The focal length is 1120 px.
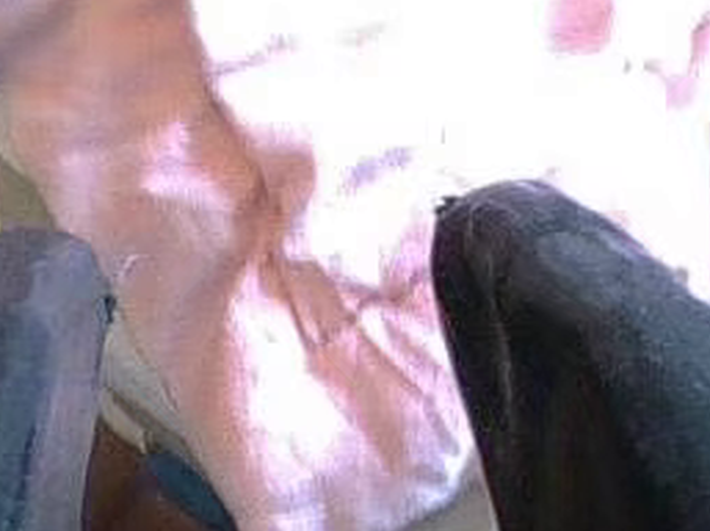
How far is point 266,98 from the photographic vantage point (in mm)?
203

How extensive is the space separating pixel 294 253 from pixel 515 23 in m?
0.059

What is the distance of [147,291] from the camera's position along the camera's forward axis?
234mm

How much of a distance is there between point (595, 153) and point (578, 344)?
0.138 metres

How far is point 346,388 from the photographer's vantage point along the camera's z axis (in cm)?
21.8

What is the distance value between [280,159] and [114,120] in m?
0.037

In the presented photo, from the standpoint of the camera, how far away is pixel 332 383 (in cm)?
21.8

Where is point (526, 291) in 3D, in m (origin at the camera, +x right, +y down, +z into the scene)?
(0.012, 0.002, 0.081)

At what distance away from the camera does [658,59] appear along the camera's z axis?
206mm

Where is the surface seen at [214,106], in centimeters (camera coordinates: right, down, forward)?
(-2.8, -3.0, 20.9)

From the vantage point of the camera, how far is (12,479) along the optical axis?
60 millimetres

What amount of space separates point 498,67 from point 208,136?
0.056 m

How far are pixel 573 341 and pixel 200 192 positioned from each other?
0.152m

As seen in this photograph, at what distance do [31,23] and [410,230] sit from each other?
0.085 meters

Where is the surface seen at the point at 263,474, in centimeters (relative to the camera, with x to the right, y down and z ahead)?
(-1.9, 4.3, 21.9)

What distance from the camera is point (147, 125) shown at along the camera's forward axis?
215 millimetres

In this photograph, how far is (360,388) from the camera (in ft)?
0.712

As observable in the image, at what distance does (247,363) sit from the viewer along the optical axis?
0.222 m
